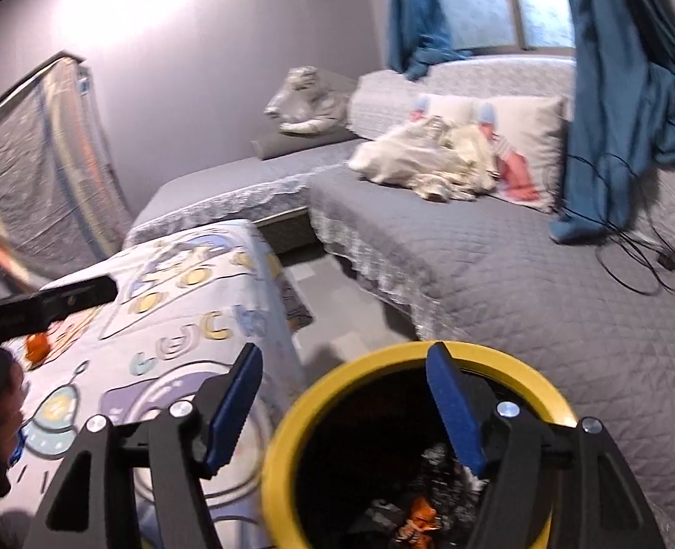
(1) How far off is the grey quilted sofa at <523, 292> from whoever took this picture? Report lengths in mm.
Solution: 486 mm
